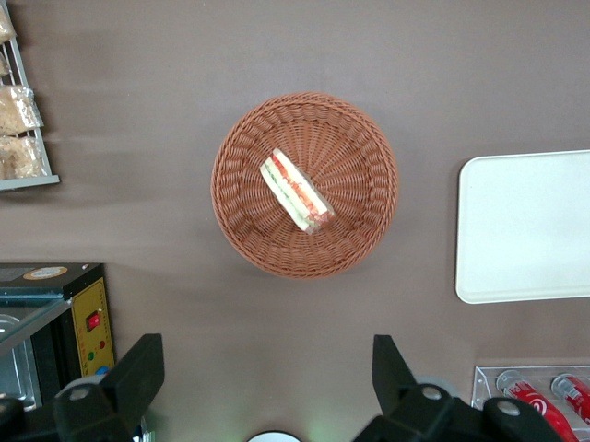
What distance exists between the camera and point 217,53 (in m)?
0.56

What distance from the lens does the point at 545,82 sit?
571 mm

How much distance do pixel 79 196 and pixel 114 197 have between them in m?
0.06

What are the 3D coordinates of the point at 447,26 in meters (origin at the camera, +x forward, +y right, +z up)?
(0.554, 0.234, 0.312)

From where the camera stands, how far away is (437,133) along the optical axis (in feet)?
1.94

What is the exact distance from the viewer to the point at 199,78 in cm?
57.3

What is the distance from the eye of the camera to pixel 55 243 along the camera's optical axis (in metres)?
0.64

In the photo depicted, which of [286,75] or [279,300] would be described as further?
[279,300]

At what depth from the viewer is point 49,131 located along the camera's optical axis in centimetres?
59.2

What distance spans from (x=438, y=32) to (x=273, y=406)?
73.2 cm

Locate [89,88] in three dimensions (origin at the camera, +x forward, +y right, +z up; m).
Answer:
(0.577, -0.337, 0.223)

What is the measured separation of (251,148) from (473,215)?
398 millimetres

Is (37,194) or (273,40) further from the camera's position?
(37,194)

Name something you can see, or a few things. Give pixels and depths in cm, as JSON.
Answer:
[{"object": "sandwich", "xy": [295, 191], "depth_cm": 51.7}, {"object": "yellow panel", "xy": [78, 322], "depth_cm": 56.4}, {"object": "cream tray", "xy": [525, 226], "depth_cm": 62.3}, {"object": "round reddish-brown basket", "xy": [241, 231], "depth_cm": 59.6}]

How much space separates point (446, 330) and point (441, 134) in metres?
0.36

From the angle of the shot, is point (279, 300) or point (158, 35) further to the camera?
point (279, 300)

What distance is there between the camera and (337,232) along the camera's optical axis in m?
0.61

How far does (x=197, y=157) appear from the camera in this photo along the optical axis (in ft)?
1.97
